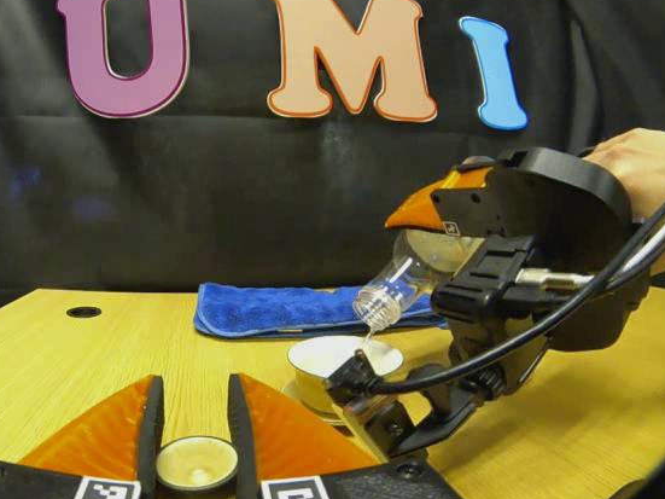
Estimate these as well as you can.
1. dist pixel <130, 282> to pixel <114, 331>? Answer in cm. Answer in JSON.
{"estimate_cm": 20.4}
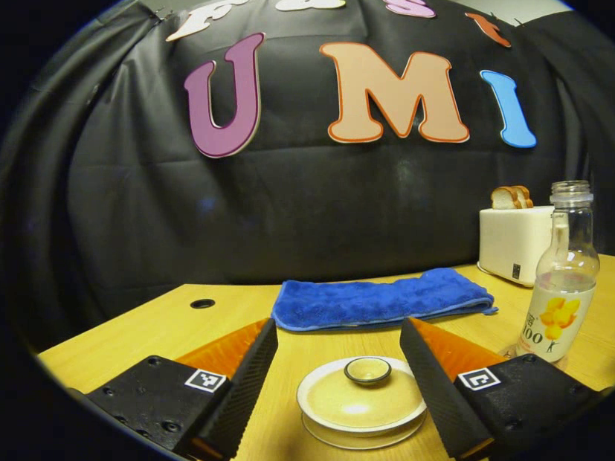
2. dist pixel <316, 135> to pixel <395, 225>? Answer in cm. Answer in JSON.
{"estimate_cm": 27.9}
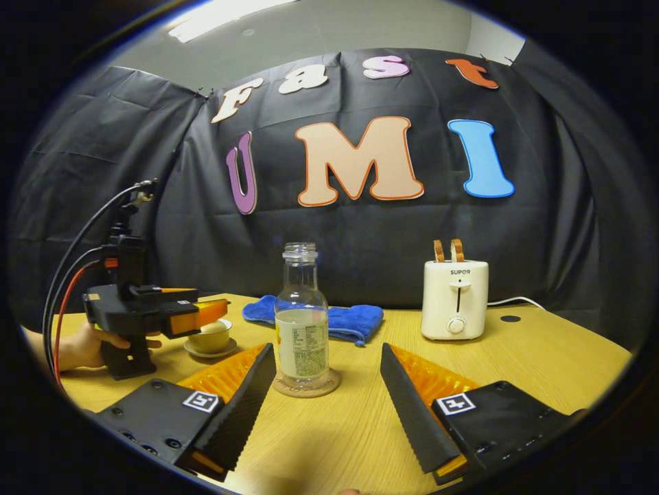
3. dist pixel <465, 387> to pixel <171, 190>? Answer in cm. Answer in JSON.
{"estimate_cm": 124.2}
